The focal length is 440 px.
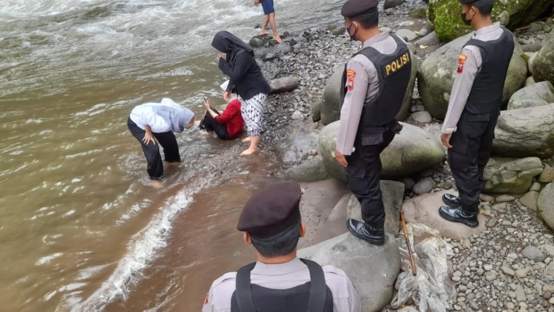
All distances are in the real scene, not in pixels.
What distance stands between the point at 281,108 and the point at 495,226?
4291mm

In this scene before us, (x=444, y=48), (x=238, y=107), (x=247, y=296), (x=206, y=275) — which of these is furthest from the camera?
(x=238, y=107)

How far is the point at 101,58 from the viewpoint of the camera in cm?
1108

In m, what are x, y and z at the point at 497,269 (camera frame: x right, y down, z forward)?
(1.91, 0.98, 3.83)

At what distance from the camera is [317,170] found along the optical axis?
5839 mm

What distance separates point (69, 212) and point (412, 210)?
4391 mm

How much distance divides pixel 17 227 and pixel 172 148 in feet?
7.18

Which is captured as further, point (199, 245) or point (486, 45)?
point (199, 245)

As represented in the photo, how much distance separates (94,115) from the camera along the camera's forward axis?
8.42 m

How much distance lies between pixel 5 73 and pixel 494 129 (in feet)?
35.6

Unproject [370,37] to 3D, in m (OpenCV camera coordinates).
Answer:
(0.76, -0.96, 3.57)

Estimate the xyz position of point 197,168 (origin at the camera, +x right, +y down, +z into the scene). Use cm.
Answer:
(-119, 19, 668)

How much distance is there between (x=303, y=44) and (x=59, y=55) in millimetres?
6403

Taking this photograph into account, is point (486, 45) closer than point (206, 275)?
Yes

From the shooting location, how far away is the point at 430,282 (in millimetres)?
3790

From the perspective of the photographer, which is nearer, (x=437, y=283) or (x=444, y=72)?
(x=437, y=283)

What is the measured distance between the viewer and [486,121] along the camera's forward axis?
3.81 metres

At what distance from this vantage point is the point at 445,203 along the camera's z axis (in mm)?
4503

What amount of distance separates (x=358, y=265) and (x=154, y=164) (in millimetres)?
3500

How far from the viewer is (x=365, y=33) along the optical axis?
3559mm

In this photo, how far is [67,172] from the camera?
22.3 ft

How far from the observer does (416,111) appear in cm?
607

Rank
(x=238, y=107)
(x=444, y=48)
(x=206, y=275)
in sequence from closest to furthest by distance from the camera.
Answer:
(x=206, y=275) < (x=444, y=48) < (x=238, y=107)
